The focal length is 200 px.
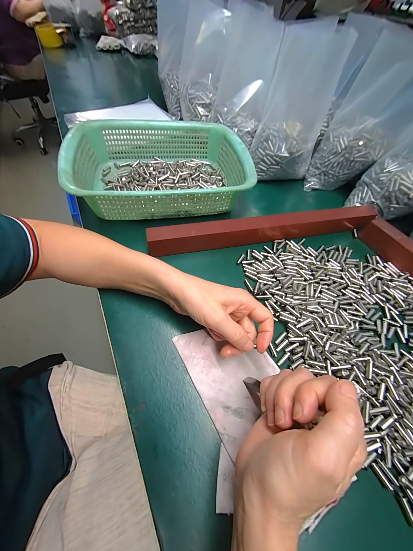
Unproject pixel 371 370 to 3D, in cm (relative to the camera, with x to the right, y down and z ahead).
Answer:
(18.1, 10.4, 21.7)

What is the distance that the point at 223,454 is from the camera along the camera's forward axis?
18.5cm

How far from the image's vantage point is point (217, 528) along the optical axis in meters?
0.158

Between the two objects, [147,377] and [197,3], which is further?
[197,3]

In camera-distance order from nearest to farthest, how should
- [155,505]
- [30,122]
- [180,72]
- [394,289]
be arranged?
1. [155,505]
2. [394,289]
3. [180,72]
4. [30,122]

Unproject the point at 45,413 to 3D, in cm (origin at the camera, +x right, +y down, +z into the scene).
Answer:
(-23.7, 20.4, 29.1)

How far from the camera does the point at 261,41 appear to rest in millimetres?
362

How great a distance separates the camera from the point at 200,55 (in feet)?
1.532

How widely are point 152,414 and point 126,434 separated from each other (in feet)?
0.374

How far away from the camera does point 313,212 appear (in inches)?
13.22

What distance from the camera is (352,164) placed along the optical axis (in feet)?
1.252

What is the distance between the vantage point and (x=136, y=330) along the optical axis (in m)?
0.244

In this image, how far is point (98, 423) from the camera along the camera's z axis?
0.306 m

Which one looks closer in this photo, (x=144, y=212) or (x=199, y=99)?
(x=144, y=212)

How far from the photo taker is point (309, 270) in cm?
30.7

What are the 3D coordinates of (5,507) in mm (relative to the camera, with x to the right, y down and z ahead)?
(-206, 238, 202)

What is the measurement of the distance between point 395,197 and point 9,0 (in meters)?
2.275

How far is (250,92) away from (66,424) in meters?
0.673

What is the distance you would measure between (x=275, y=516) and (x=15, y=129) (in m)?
2.761

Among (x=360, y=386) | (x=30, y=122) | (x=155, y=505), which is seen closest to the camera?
(x=155, y=505)

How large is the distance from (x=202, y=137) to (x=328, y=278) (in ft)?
1.228

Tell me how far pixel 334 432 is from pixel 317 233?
32.4cm

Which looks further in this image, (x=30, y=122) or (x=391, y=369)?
(x=30, y=122)
